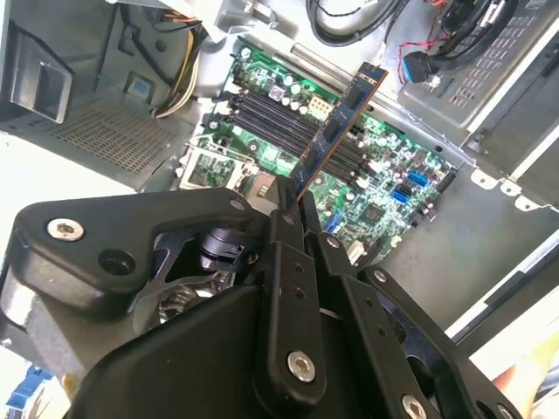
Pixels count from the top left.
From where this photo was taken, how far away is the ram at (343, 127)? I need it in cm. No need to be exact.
Depth: 14 centimeters.
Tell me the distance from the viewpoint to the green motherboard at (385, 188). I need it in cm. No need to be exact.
36 centimeters or so.
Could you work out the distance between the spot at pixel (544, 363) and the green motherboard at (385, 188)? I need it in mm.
602 millimeters or so.
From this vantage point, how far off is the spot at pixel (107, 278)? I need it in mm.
Looks like 65 millimeters.
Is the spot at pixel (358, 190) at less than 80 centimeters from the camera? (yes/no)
yes
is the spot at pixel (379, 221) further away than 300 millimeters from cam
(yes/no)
yes
